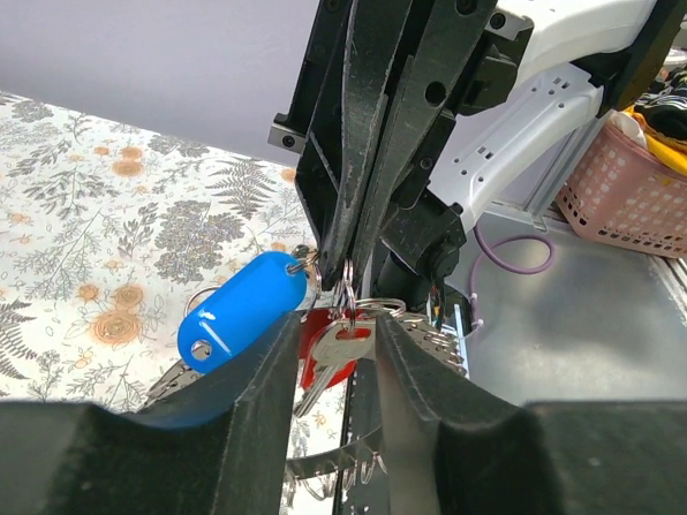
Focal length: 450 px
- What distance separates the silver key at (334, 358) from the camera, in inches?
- Somewhere near 6.7 in.
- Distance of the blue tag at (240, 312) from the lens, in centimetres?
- It's roughly 14.0 cm from the lens.
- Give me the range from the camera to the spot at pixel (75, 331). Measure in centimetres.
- The depth is 42.4 cm.
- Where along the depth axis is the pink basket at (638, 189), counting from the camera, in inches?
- Approximately 27.0 in.
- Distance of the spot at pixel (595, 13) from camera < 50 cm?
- yes
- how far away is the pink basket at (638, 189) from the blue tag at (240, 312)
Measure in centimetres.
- They're about 74.3 cm apart.
